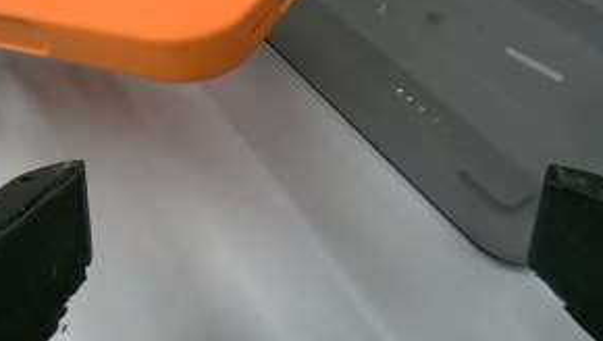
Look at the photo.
Point (252, 5) is at a depth of 82 mm.
Point (19, 333) is at a depth of 61 mm.
Point (312, 148) is at a depth of 174 mm.
Point (248, 325) is at a depth of 135 mm.
Point (312, 265) is at a depth of 147 mm.
Point (283, 154) is at a depth of 171 mm.
Measured from the camera, point (464, 177) is 171 mm away.
